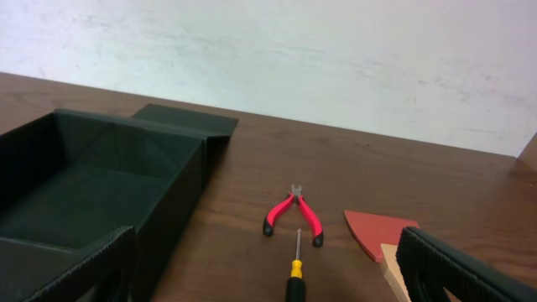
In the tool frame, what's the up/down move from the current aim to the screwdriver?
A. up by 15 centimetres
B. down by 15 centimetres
B.
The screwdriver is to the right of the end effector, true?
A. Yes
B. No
A.
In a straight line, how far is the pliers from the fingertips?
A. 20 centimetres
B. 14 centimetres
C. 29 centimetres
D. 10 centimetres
C.
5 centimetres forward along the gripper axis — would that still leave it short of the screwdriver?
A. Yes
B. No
A.
